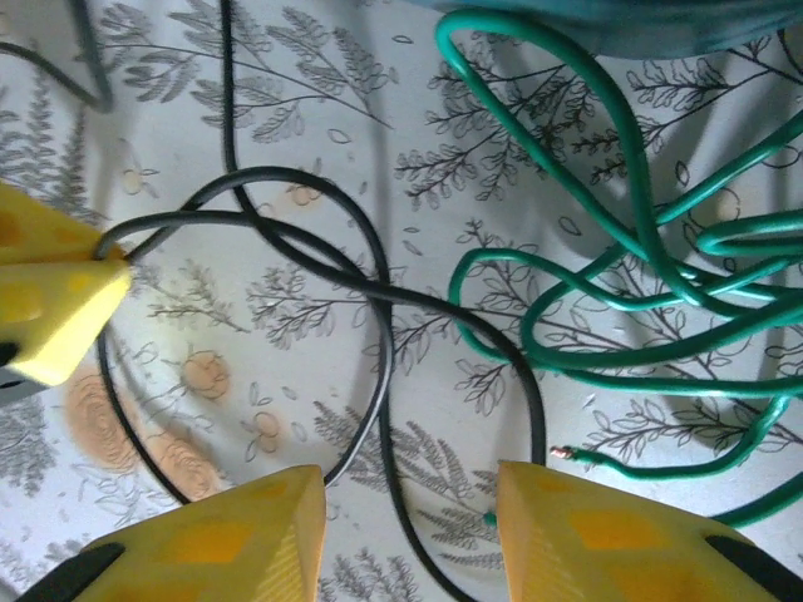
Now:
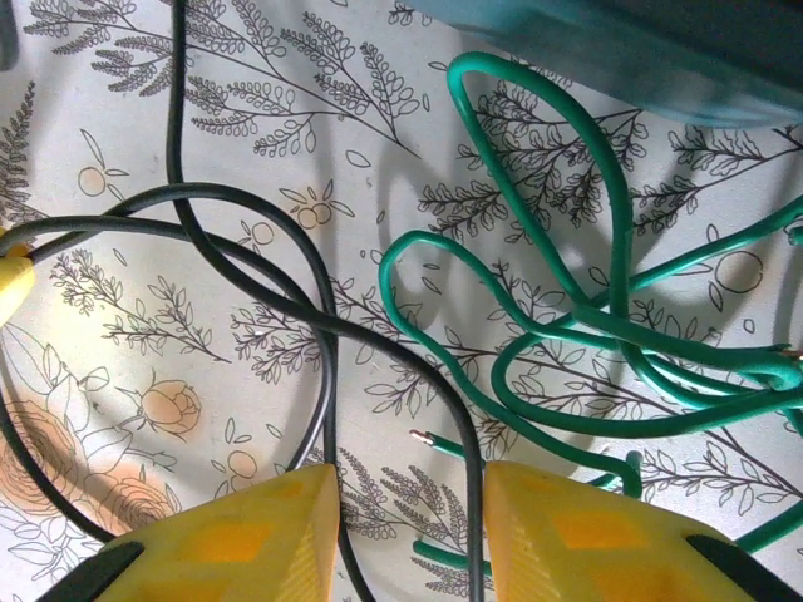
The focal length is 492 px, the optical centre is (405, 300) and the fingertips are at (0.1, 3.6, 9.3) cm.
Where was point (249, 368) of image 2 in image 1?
[264, 336]
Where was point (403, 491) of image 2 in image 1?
[403, 446]
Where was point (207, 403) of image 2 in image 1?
[233, 369]
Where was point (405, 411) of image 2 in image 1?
[399, 370]
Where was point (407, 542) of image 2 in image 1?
[411, 495]
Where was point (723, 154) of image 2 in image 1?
[686, 88]
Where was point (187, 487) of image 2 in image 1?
[224, 446]
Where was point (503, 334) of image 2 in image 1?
[482, 290]
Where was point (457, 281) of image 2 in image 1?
[436, 242]
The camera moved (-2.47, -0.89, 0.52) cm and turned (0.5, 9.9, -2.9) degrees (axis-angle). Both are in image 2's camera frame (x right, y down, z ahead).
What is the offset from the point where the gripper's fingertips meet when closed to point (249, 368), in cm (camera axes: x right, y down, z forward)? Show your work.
Same point in image 1: (264, 336)
Lens distortion: small
Without the rotation = (264, 336) rotated by (-0.5, -9.9, 2.9) degrees = (164, 333)
Shift in x = 164 - 249 = -85 px
Pixels from centre = 164 - 405 = -241 px
Depth = (focal length × move right - pixels from centre × move ahead) / shift = (492 × (-2.47) - (-241) × 0.52) / (-85) = (-1215.24 - (-125.32)) / (-85) = -1089.92 / (-85) = 12.8 cm
Right of the camera = (x - centre x) × depth / focal length = (249 - 405) × 12.8 / 492 = -4.1 cm
Down from the camera = (y - centre y) × depth / focal length = (368 - 300) × 12.8 / 492 = 1.8 cm
Offset = (right, down, depth) - fingertips = (-4.1, 1.8, 12.8) - (0.1, 3.6, 9.3) = (-4.2, -1.8, 3.5) cm
Is that point where the fingertips would close? no
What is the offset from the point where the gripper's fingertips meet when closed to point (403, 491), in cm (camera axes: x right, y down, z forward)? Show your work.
Same point in image 1: (403, 446)
Lens distortion: small
Without the rotation = (403, 446) rotated by (-0.5, -9.9, 2.9) degrees = (309, 451)
Shift in x = 309 - 403 = -94 px
Pixels from centre = 309 - 405 = -96 px
Depth = (focal length × move right - pixels from centre × move ahead) / shift = (492 × (-2.47) - (-96) × 0.52) / (-94) = (-1215.24 - (-49.92)) / (-94) = -1165.32 / (-94) = 12.4 cm
Right of the camera = (x - centre x) × depth / focal length = (403 - 405) × 12.4 / 492 = -0.1 cm
Down from the camera = (y - centre y) × depth / focal length = (491 - 300) × 12.4 / 492 = 4.8 cm
Offset = (right, down, depth) - fingertips = (-0.1, 4.8, 12.4) - (0.1, 3.6, 9.3) = (-0.2, 1.2, 3.1) cm
Is that point where the fingertips would close? no
